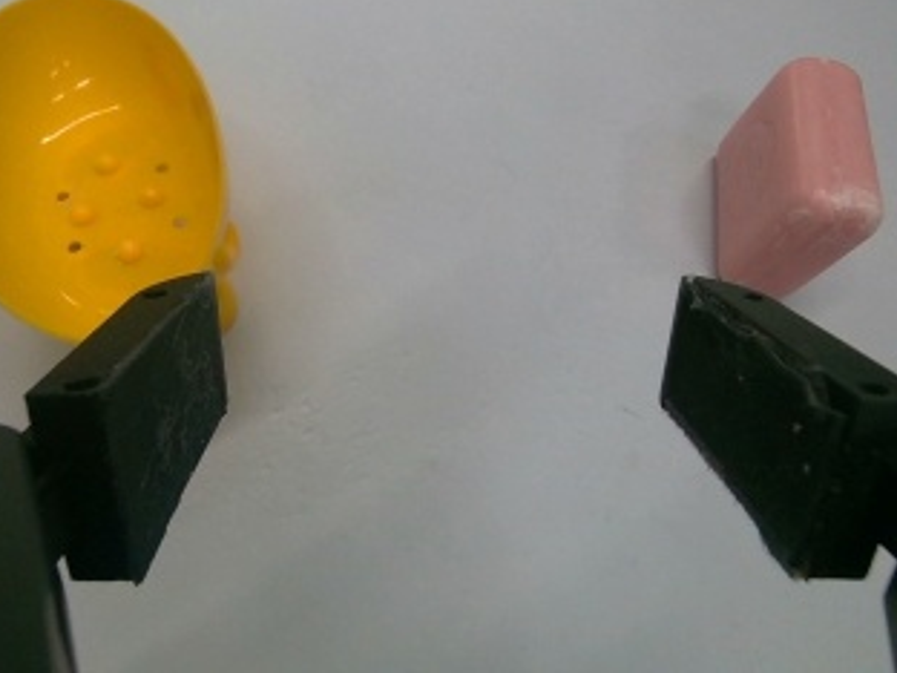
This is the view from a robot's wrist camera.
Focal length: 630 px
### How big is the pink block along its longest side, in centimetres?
8.2 cm

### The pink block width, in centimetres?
5.9 cm

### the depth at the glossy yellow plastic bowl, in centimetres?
20.2 cm

